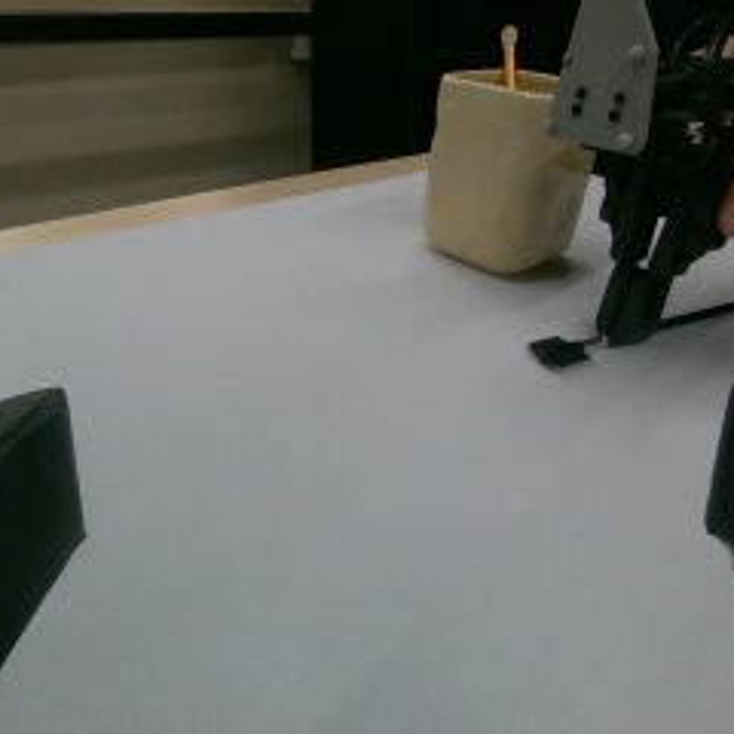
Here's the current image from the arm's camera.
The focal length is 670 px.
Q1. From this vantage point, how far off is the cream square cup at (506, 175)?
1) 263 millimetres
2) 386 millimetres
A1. 2) 386 millimetres

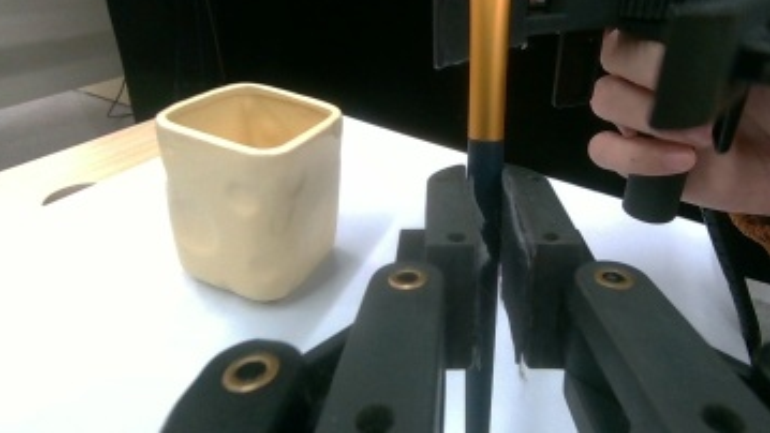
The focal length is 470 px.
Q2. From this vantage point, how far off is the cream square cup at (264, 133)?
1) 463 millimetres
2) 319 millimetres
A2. 2) 319 millimetres

